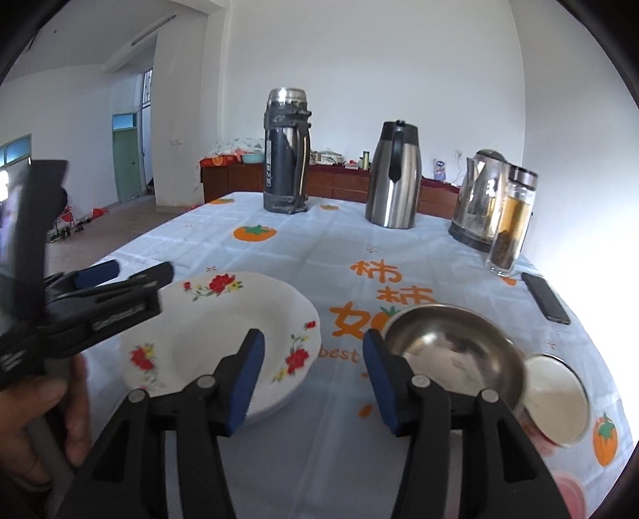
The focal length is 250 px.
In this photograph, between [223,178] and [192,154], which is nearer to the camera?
[223,178]

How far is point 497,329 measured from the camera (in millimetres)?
163

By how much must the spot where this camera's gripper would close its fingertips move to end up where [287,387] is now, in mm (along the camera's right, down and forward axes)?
(-17, 37, 16)

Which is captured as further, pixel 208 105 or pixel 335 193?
pixel 208 105

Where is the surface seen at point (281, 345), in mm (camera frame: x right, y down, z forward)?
(-27, 63, 206)

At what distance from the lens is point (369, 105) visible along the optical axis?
2025 mm

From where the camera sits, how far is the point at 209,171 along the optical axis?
2.440m

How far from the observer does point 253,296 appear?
0.817ft

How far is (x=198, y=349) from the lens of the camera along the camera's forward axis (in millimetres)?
210

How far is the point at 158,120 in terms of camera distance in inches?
106.77

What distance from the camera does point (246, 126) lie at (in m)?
2.518

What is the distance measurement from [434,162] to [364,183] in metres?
0.846

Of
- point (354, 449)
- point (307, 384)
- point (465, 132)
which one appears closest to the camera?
point (354, 449)

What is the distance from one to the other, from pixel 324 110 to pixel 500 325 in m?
2.646

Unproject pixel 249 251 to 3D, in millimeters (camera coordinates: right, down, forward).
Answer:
(-109, -38, 410)

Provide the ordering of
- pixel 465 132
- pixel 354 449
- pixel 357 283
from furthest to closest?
pixel 465 132 → pixel 357 283 → pixel 354 449

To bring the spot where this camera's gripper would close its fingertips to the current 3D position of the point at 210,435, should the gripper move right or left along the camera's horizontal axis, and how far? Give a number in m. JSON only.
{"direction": "left", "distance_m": 0.030}

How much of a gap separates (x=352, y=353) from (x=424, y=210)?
2.153 metres

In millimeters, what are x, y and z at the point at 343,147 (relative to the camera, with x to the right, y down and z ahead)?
(328, -1331, 2327)

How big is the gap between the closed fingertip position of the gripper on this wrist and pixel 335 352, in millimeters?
106

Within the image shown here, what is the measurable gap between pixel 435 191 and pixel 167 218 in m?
3.502

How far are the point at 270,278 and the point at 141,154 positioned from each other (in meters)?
6.663

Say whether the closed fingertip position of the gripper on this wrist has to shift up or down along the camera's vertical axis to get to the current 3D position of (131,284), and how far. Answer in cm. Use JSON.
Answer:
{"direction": "up", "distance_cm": 3.0}

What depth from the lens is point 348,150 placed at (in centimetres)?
232.9

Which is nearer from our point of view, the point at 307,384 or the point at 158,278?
the point at 158,278

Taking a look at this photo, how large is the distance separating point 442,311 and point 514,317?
8.06 inches

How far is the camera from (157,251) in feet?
1.319
